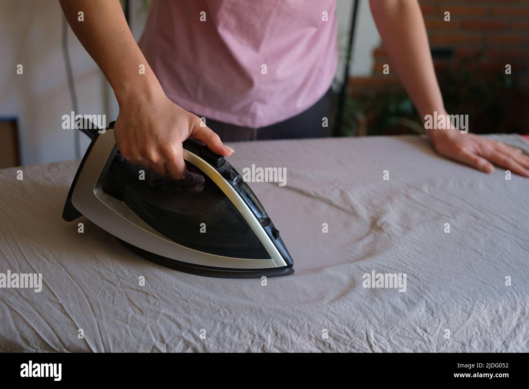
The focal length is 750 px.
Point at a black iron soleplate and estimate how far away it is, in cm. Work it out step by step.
Location: (208, 269)
Edge pixels: (116, 238), (291, 273)
Span in the image = √((291 − 116)² + (273 − 238)²) = 178 px
True span ≈ 20.3 cm
Distance = focal length × true span ÷ span in the image = 750 × 20.3 ÷ 178 = 85.5 cm
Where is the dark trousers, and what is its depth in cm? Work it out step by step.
Location: (286, 126)
Edge pixels: (219, 136), (333, 116)
Span in the image = √((333 − 219)² + (136 − 116)²) = 116 px
True span ≈ 19.6 cm
Distance = focal length × true span ÷ span in the image = 750 × 19.6 ÷ 116 = 126.7 cm
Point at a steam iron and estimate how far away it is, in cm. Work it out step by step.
Location: (178, 212)
Edge pixels: (77, 174), (291, 258)
Span in the image = √((291 − 77)² + (258 − 174)²) = 230 px
True span ≈ 26.3 cm
Distance = focal length × true span ÷ span in the image = 750 × 26.3 ÷ 230 = 85.8 cm
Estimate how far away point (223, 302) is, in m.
0.813
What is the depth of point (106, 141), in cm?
88.3
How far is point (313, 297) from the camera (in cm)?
83.1
